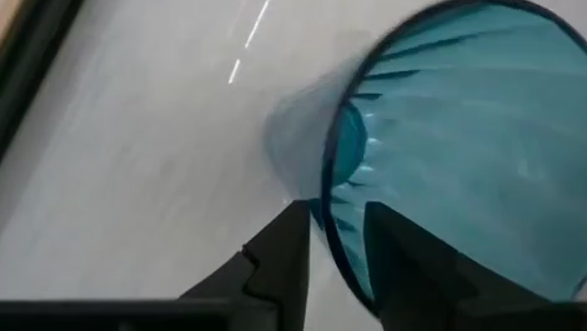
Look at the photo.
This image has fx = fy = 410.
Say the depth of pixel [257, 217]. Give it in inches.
10.4 inches
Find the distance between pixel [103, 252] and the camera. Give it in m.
0.251 metres
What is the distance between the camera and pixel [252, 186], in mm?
263 millimetres
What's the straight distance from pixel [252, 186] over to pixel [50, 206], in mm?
122 millimetres
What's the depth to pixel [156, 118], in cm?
25.4 centimetres
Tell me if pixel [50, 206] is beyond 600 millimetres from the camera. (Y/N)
N
